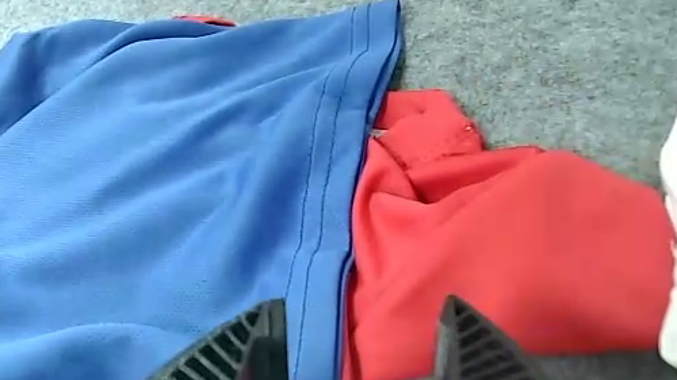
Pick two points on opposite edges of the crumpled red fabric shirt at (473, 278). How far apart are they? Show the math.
Actual size ≈ 8.8 cm
Edge pixels: (353, 266), (668, 298)
Size in pixels = √((668 - 353)² + (298 - 266)²) = 317 px
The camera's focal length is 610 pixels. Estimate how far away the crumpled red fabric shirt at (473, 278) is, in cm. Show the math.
Distance from the camera = focal length · actual size / size in pixels = 610 · 8.8 / 317 = 16.9 cm
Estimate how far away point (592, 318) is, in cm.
16.7
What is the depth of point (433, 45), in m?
0.24
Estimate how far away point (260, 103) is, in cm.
23.4
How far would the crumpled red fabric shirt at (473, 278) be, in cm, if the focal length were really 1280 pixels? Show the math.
Distance from the camera = focal length · actual size / size in pixels = 1280 · 8.8 / 317 = 35.5 cm
